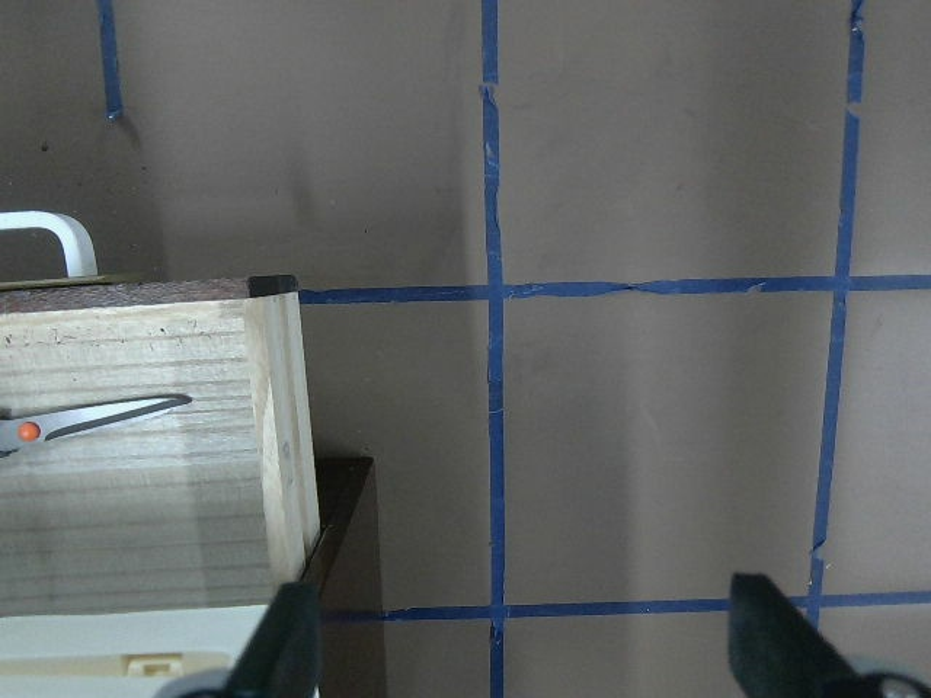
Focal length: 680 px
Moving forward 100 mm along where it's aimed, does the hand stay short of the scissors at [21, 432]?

yes

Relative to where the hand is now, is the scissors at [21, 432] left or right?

left

